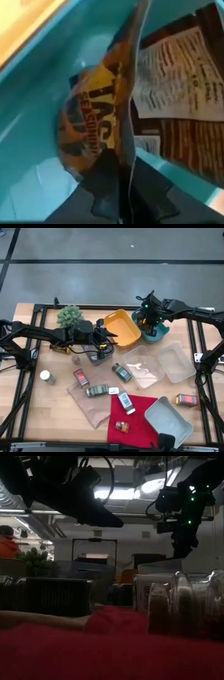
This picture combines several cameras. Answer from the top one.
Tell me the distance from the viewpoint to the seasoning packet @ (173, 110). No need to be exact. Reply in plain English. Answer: Looking through the camera, the seasoning packet @ (173, 110) is about 147 millimeters away.
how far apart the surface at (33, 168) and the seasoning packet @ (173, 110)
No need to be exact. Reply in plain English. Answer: A string stretched from the surface at (33, 168) to the seasoning packet @ (173, 110) would measure 106 millimeters.
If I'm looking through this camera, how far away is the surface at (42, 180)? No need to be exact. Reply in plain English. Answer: The depth at the surface at (42, 180) is 197 millimeters.
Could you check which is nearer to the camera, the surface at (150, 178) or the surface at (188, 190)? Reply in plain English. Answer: Checking the surface at (150, 178) against the surface at (188, 190), the one with less depth is the surface at (150, 178).
